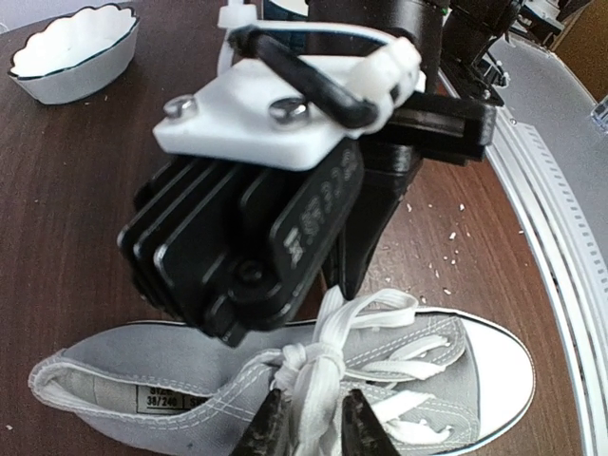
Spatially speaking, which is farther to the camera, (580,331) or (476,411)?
(580,331)

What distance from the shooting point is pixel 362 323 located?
149 mm

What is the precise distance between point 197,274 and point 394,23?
0.100 m

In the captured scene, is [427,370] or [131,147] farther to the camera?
[131,147]

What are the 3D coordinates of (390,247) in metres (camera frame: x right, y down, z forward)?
(0.054, 0.007, 0.217)

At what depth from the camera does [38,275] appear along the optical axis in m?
0.157

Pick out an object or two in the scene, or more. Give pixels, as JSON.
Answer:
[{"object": "white lace", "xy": [318, 375]}]

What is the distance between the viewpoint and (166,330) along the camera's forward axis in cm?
13.6

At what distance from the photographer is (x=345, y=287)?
150mm

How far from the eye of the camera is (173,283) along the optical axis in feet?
0.152

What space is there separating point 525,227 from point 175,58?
383 millimetres

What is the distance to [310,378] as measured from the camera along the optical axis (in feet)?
0.328

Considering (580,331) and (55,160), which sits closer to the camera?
(55,160)

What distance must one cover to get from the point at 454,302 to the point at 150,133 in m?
0.262

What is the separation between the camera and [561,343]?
209 millimetres

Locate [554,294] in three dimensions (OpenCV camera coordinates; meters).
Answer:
(0.218, 0.052, 0.228)

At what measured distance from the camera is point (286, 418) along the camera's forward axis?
89mm
